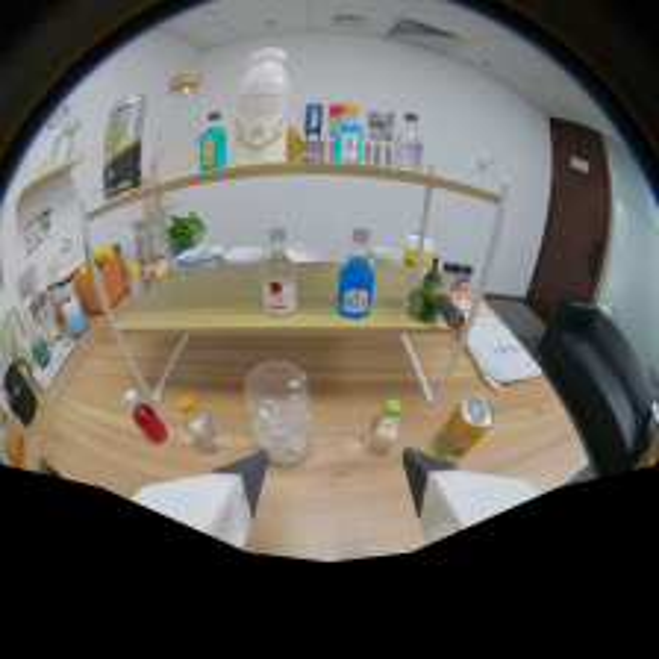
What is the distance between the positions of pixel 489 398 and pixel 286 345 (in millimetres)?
406

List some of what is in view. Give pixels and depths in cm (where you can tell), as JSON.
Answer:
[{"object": "clear glass cup", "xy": [278, 410]}, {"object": "tabletop", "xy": [339, 507], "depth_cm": 25.6}]

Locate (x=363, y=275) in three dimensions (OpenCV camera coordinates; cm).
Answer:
(3.6, -6.0, 26.7)

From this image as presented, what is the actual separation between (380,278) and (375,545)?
38.2cm

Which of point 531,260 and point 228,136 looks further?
point 531,260

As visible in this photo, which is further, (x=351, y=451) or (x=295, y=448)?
(x=351, y=451)

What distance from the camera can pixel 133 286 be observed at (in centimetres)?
65.7

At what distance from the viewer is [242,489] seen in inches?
3.52

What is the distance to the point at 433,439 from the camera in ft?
1.10

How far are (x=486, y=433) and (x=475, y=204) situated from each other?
7.403 ft

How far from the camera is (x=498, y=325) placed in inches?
22.65

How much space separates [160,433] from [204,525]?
1.077 ft

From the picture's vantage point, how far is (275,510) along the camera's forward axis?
0.813 ft

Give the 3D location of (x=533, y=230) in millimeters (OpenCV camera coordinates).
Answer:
(2225, -1096, 1943)

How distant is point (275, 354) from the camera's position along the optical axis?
0.48m

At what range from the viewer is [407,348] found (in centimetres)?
50.4

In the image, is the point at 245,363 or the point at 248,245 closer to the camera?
the point at 245,363

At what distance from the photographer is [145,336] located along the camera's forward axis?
19.59 inches
